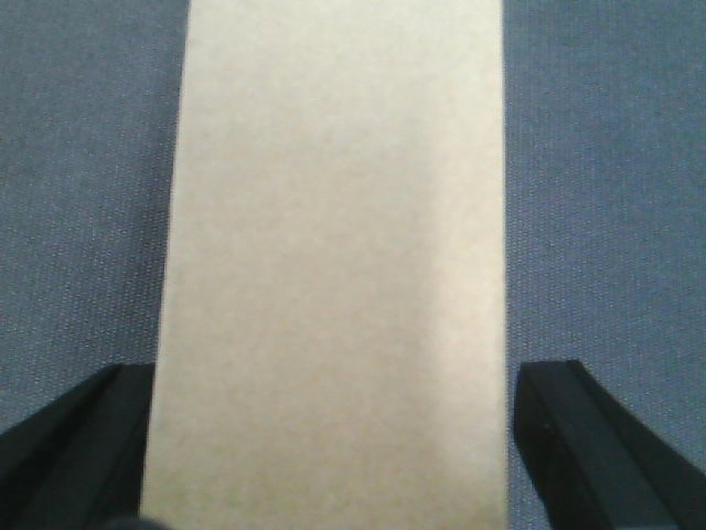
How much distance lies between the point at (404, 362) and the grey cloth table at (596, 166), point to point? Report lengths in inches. ~8.3 inches.
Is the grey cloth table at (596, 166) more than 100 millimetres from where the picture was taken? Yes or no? Yes.
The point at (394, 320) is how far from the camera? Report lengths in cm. ~8.6 centimetres.
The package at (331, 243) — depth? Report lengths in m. ~0.089 metres.
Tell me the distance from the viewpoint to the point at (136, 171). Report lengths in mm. ~234 millimetres.
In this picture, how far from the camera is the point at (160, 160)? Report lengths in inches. ~9.3 inches.
